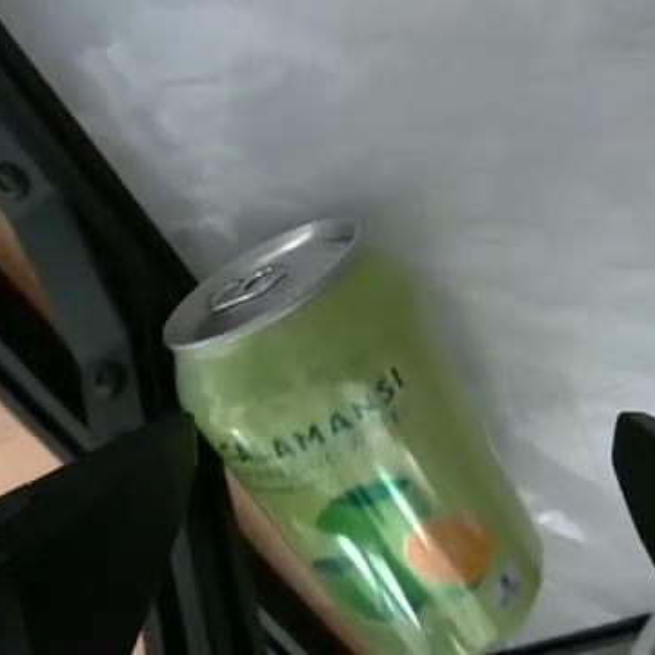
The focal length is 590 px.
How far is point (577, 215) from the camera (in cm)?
16.5
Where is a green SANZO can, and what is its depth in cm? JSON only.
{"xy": [322, 393], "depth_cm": 13.2}
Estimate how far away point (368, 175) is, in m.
0.164
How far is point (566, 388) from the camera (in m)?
0.196
